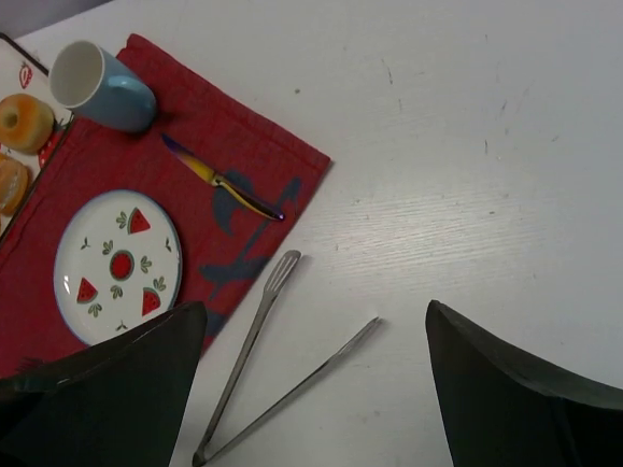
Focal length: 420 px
If the photo were mistakenly rotated 180 degrees and then flipped top-to-bottom, which side of centre would the small knife at (207, 172) be on, left or right?
right
Reading the picture upward from its lower edge, which comes last, the small knife at (207, 172) or the fork at (283, 269)?
the small knife
